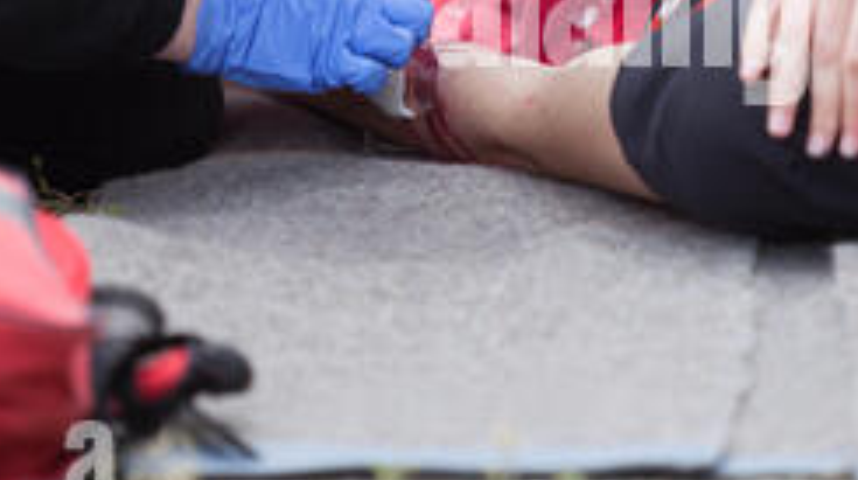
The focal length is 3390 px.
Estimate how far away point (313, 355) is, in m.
1.787
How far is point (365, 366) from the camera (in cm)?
177.7
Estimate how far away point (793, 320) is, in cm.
186.4
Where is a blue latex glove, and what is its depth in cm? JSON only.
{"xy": [306, 22], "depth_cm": 207.5}
